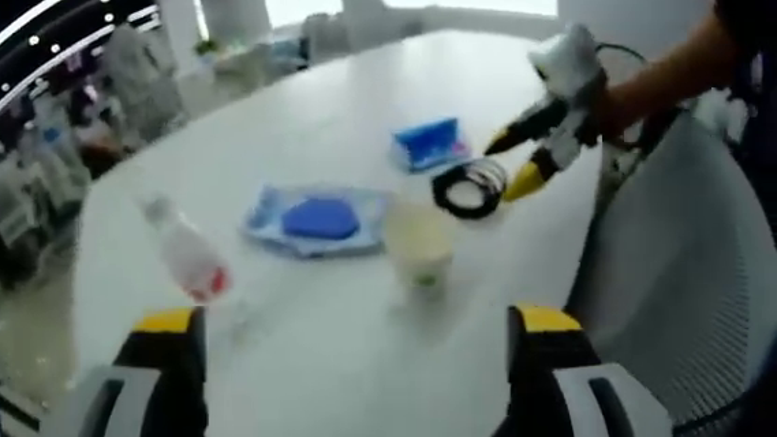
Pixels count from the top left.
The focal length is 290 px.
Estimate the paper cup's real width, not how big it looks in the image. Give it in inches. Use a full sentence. Measured across, the paper cup comes to 2.3 inches.
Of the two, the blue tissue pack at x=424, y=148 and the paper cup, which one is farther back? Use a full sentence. As for the blue tissue pack at x=424, y=148 and the paper cup, the farther away is the blue tissue pack.
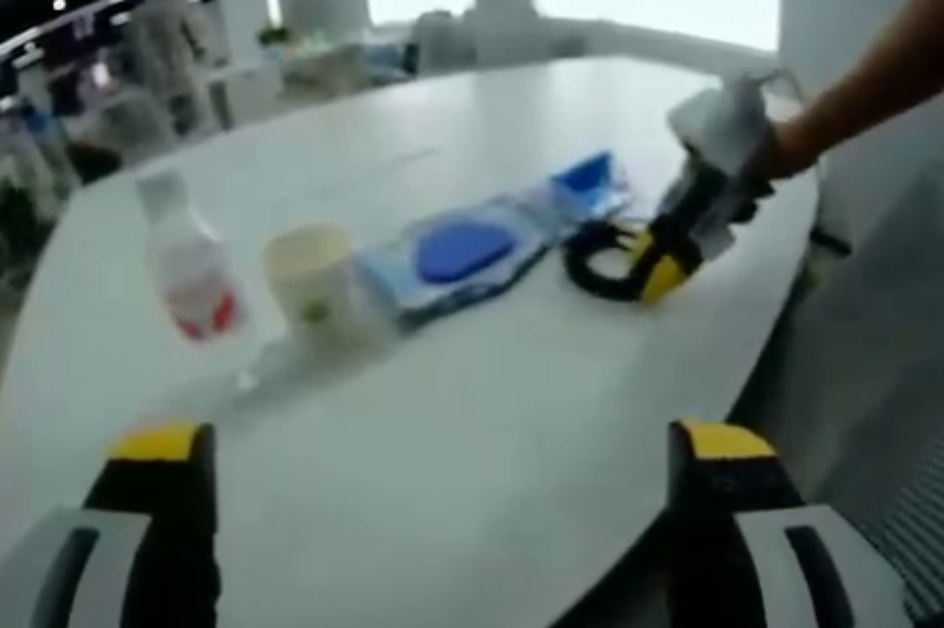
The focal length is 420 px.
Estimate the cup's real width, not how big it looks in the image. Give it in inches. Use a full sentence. Measured across, the cup comes to 2.4 inches.
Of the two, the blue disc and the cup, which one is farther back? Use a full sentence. As for the blue disc and the cup, the farther away is the blue disc.
